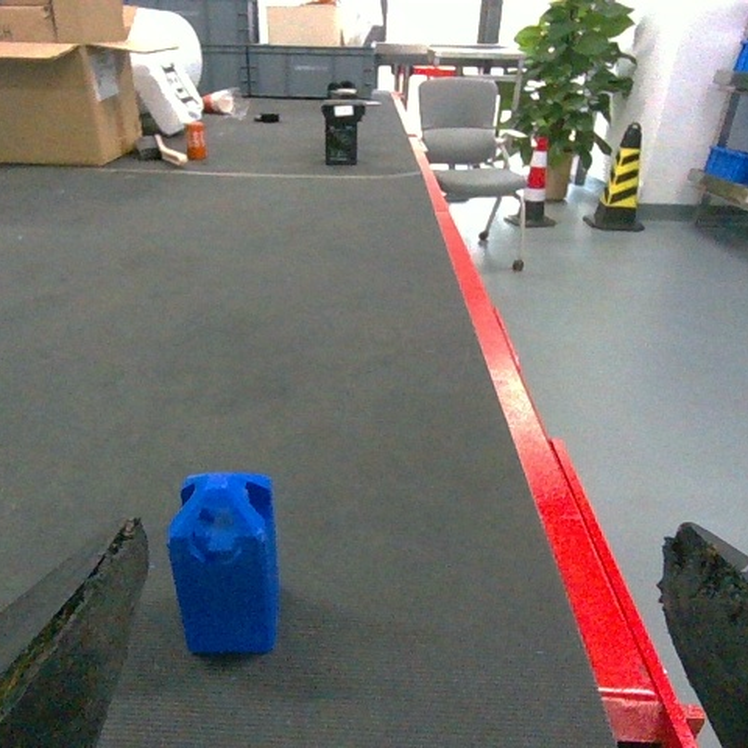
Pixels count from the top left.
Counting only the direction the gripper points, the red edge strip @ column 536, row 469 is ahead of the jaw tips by 30.3 cm.
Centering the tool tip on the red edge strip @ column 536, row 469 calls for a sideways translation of 13.2 cm to the right.
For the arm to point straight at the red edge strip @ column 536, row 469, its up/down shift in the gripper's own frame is 22.0 cm down.
